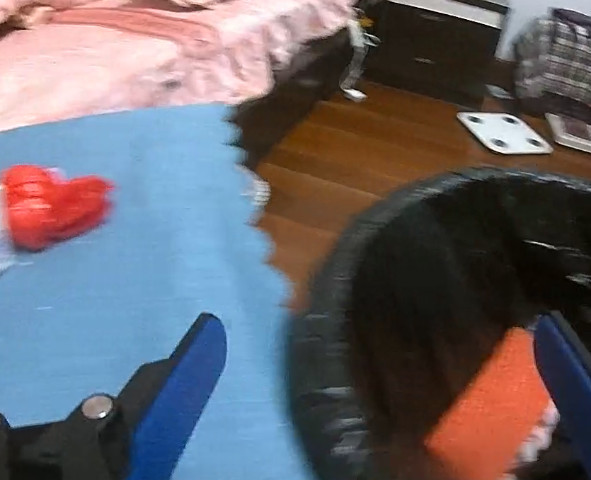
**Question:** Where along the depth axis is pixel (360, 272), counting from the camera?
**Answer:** roughly 0.252 metres

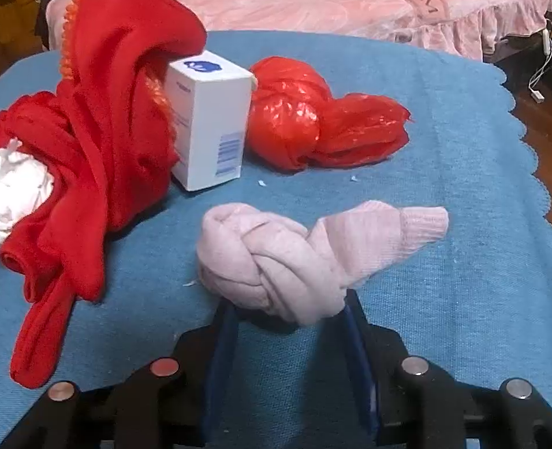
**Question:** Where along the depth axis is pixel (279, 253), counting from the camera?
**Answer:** roughly 0.104 metres

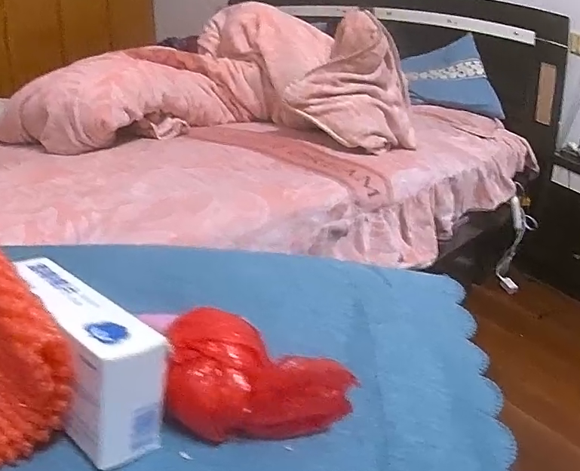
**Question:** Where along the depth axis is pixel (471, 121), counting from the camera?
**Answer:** roughly 1.613 metres

